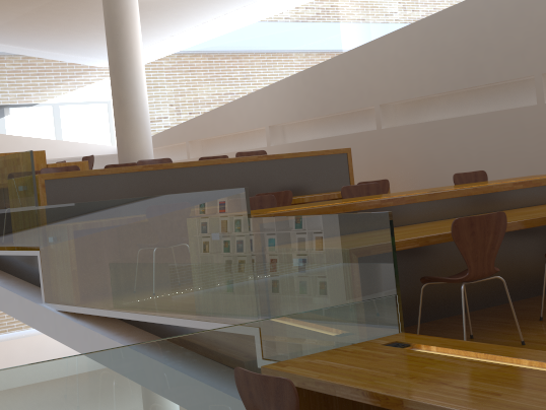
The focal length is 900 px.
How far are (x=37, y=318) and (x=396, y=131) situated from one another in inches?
166

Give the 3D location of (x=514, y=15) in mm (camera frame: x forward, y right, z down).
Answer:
(7972, 2155, -1692)

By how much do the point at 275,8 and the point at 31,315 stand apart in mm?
5567

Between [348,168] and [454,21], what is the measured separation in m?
1.75

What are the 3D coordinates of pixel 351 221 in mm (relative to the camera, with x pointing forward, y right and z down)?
(4260, 372, 78)

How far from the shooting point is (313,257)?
4515mm

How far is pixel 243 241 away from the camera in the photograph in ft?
16.3

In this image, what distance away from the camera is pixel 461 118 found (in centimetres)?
865

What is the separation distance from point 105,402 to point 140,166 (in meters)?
4.42

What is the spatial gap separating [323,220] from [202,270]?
1.17m

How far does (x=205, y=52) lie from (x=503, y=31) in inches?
225

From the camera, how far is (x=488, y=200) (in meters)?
5.96

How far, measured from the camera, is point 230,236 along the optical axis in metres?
5.07

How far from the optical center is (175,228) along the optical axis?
5.54 m

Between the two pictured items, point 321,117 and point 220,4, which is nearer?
point 321,117

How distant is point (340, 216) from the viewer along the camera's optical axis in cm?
432

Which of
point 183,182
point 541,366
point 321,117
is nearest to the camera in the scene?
point 541,366

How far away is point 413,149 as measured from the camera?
365 inches

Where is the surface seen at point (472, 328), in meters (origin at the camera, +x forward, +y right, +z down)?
(5.21, 1.15, 0.71)

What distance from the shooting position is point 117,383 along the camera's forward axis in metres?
3.43

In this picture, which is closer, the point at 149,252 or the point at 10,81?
the point at 149,252

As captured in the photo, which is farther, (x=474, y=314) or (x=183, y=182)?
(x=183, y=182)

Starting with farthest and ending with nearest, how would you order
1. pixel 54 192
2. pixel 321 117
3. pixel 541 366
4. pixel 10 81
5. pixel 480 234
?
pixel 10 81 > pixel 321 117 > pixel 54 192 > pixel 480 234 > pixel 541 366
